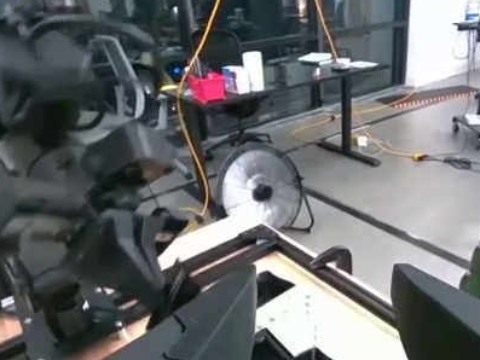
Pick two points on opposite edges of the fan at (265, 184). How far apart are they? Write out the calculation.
Physical span ≈ 52.3 cm
Edge pixels: (219, 171), (305, 195)
Span in pixels = √((305 - 219)² + (195 - 171)²) = 89 px
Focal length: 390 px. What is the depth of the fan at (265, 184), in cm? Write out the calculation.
Distance = focal length × physical span / span in pixels = 390 × 52.3 / 89 = 229.2 cm
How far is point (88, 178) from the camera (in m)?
0.31
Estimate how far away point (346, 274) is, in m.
0.67
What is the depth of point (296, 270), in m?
0.70
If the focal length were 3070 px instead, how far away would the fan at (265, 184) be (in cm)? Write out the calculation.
Distance = focal length × physical span / span in pixels = 3070 × 52.3 / 89 = 1804.1 cm
